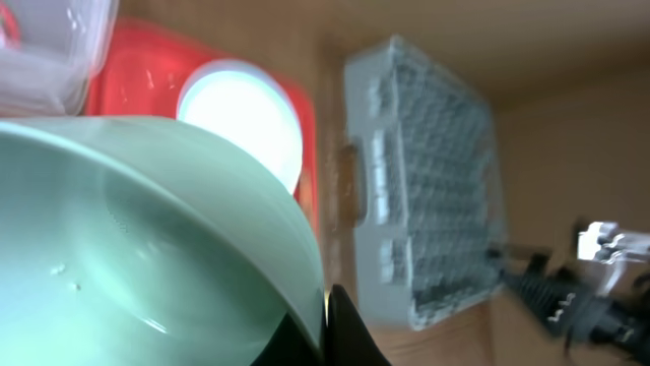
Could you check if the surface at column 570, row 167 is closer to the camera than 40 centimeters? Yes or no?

No.

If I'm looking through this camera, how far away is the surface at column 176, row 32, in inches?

15.7 inches.

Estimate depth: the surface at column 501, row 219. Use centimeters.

85.5 centimeters.

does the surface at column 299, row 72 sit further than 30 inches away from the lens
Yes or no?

No.

